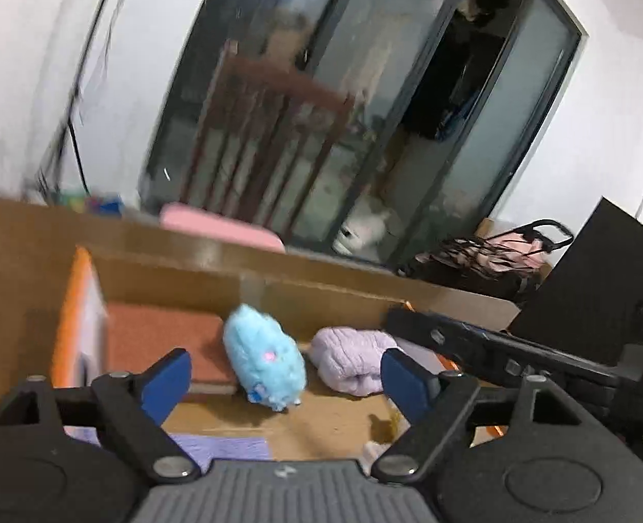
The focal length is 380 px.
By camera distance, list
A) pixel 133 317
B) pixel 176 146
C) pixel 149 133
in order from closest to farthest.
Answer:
pixel 133 317 → pixel 149 133 → pixel 176 146

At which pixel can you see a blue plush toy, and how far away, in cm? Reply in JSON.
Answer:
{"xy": [262, 362], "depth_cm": 27.1}

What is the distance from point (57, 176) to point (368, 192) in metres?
1.79

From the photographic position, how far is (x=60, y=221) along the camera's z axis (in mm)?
357

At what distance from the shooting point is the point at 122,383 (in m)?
0.09

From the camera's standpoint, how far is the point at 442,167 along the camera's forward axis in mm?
2317

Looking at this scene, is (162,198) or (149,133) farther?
(162,198)

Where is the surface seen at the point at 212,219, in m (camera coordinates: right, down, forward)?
(-0.315, -0.122, 1.083)

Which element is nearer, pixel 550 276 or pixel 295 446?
pixel 295 446

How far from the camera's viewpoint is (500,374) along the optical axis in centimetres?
16.0

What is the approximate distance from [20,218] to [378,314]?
416 mm

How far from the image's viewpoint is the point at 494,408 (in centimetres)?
9.0

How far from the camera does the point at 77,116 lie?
133.7cm

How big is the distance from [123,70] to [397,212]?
6.226 feet

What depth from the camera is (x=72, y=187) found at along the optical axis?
1447 mm

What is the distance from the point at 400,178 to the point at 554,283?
1951mm

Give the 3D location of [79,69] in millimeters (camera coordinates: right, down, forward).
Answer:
(-884, -723, 1089)

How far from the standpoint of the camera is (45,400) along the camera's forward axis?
0.235 ft
